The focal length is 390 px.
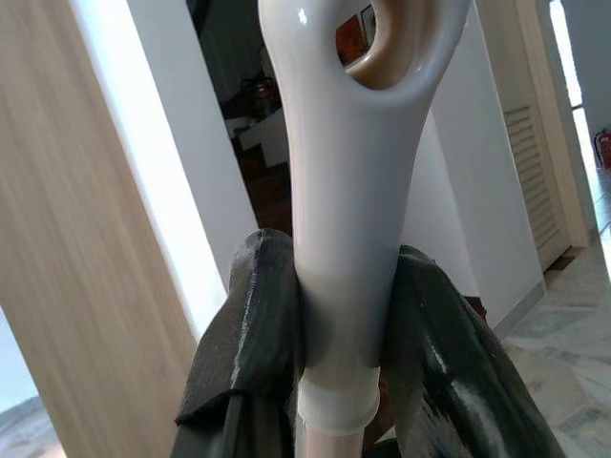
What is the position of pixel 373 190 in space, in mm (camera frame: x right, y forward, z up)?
(11, 63, 6)

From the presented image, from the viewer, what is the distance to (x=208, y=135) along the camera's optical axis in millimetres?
938

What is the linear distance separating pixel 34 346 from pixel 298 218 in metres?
1.250

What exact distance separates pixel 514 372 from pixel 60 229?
4.127 ft

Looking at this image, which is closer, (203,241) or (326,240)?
(326,240)

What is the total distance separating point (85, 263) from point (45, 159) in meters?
0.309

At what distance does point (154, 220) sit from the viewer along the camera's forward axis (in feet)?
3.871

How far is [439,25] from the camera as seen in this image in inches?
2.44

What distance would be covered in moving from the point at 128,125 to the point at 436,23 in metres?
1.161

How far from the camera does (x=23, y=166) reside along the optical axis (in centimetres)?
104.4

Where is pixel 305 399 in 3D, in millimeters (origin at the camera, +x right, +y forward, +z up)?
(0, 95, -43)

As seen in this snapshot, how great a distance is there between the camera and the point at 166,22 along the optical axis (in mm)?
913

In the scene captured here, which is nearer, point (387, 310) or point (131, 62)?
point (387, 310)

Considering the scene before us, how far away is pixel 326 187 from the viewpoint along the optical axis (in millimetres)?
65

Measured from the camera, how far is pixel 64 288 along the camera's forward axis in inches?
42.70

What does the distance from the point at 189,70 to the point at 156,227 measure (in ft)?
1.609

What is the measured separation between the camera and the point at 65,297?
1.083 meters

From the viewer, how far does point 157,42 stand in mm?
899

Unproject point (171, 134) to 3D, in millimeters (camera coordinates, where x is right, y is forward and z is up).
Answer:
(-315, 893, 212)

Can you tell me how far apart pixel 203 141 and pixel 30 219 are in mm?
547

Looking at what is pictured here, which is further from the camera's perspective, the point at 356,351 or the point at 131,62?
the point at 131,62
